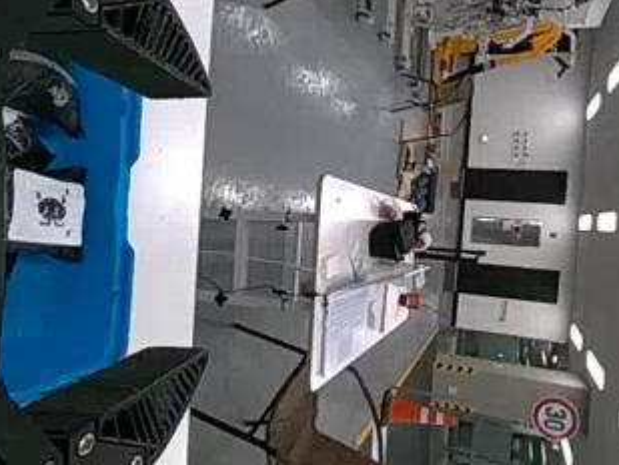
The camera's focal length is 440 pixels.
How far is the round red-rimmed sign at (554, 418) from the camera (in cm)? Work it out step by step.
Actual size ≈ 46.7 cm
Endpoints: (531, 418), (579, 418)
Size in the image = 579 - 531 = 48 px
Depth = focal length × actual size / size in the image = 440 × 46.7 / 48 = 428.1 cm
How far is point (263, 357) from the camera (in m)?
2.290
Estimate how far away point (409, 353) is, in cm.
626.8
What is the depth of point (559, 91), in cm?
788.4
